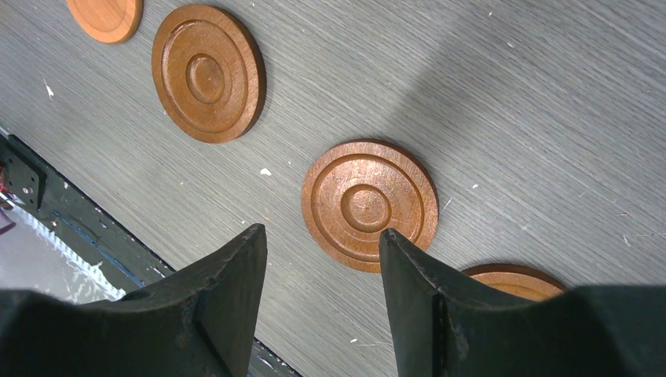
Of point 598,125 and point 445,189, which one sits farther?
point 445,189

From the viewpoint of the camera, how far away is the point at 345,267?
30.5 centimetres

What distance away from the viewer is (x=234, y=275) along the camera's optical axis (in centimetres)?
10.0

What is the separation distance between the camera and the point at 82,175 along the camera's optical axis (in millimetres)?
406

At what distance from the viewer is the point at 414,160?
0.786ft

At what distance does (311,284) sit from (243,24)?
233 millimetres

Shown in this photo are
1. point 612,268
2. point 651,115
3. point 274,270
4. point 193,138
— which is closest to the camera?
point 651,115

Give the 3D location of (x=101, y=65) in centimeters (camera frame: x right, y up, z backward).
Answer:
(-22.4, 12.5, -33.1)

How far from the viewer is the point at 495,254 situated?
248 millimetres

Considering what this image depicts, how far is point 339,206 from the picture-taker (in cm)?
27.4

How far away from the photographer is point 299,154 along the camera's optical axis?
28.1 centimetres

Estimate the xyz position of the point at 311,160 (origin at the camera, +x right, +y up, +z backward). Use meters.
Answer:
(-0.014, 0.026, -0.279)

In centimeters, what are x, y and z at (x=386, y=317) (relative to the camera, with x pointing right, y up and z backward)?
(5.2, -11.4, -30.8)

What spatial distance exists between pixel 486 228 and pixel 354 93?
0.136 meters

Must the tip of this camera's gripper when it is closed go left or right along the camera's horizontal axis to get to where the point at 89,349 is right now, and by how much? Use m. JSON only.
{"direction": "left", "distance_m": 0.029}

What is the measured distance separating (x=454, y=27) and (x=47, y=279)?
0.660m

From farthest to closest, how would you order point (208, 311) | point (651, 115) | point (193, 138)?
point (193, 138) > point (651, 115) > point (208, 311)

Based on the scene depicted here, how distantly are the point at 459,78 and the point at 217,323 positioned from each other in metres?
0.202

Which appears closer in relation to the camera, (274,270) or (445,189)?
(445,189)

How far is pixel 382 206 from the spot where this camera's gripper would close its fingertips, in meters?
0.120

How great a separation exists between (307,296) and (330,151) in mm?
156

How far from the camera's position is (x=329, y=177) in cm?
26.8

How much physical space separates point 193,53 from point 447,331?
0.284 m

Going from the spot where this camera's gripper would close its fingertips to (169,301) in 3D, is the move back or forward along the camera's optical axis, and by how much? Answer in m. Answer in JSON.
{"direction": "back", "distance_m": 0.079}

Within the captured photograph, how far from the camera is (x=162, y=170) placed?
0.350 metres

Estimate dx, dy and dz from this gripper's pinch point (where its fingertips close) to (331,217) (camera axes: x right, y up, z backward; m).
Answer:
(0.005, -0.002, -0.131)

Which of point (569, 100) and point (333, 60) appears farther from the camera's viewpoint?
point (333, 60)
